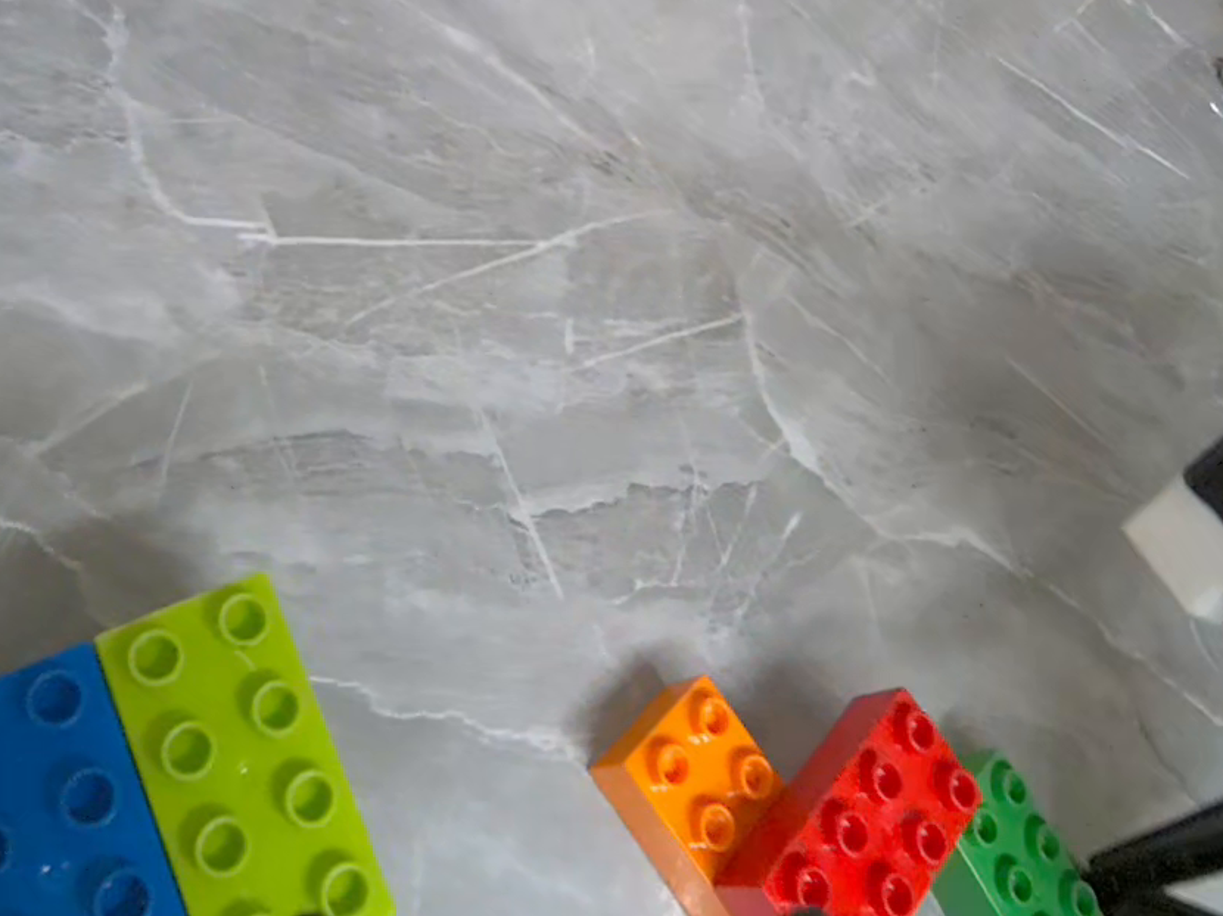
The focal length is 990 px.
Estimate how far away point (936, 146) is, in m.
0.396
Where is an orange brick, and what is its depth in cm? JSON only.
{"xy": [684, 773], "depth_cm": 23.0}
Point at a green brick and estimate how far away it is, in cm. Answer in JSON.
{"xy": [242, 773], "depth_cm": 17.4}
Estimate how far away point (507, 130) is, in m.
0.303
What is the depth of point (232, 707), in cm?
17.7
